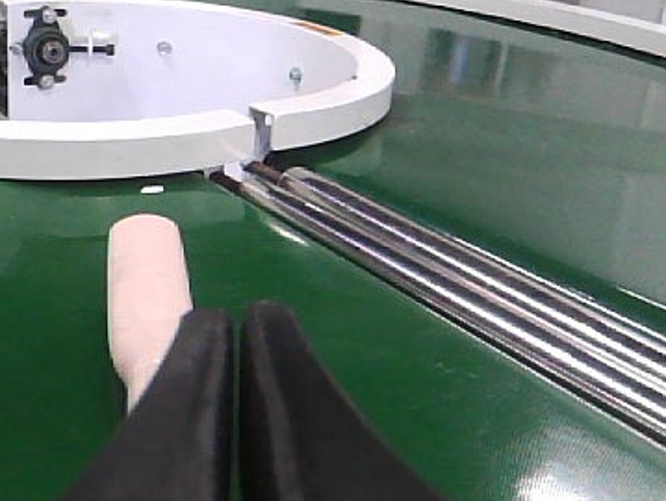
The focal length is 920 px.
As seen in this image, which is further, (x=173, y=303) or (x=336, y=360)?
(x=336, y=360)

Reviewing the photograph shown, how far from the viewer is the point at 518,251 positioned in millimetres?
657

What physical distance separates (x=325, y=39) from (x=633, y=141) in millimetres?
353

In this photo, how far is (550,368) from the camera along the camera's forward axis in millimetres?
514

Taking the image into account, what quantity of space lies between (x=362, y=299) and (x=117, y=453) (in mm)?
479

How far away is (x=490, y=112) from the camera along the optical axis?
3.217 ft

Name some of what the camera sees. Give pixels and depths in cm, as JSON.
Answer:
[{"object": "broom", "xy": [147, 295], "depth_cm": 40.8}]

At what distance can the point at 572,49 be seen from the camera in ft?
4.378

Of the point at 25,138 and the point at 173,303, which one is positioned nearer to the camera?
the point at 173,303

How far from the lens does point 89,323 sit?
49.3cm

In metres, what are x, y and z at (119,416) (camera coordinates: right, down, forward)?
(-0.098, 0.076, 0.425)

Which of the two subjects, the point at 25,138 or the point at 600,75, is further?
the point at 600,75

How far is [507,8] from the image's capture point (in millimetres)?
1510

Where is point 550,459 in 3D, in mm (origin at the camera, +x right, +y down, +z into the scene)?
(96, 92, 441)

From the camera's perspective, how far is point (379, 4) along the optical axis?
5.120ft

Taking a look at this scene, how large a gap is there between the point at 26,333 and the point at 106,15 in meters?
0.772

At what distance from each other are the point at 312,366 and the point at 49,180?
59.9 cm

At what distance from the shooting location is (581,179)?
2.660 feet
